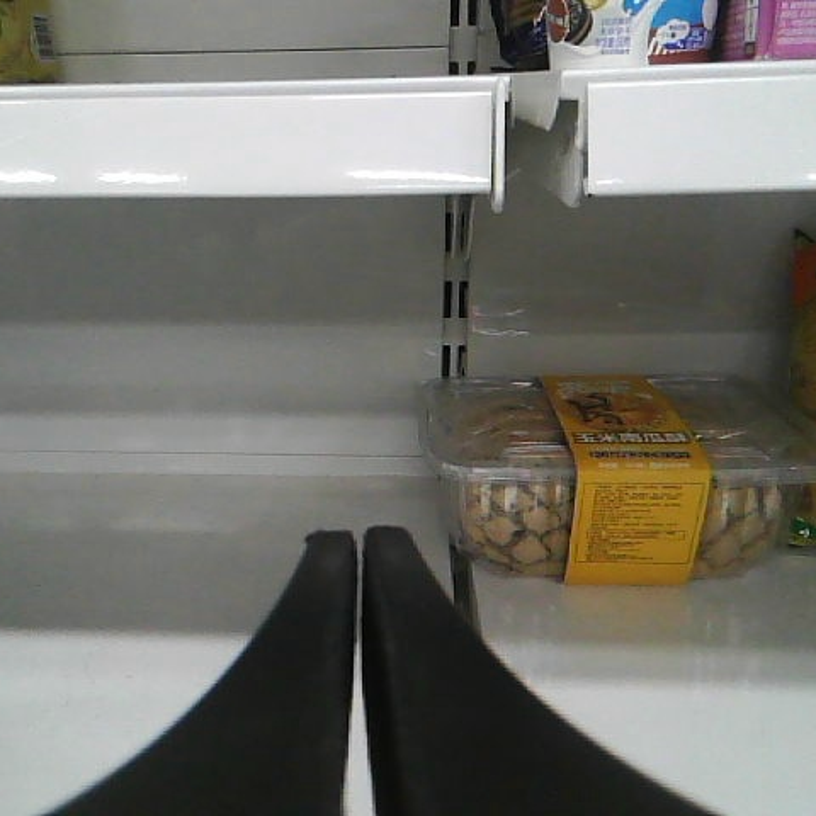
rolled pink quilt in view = No
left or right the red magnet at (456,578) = Not in this picture
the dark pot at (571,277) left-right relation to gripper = Can't see any dark pot
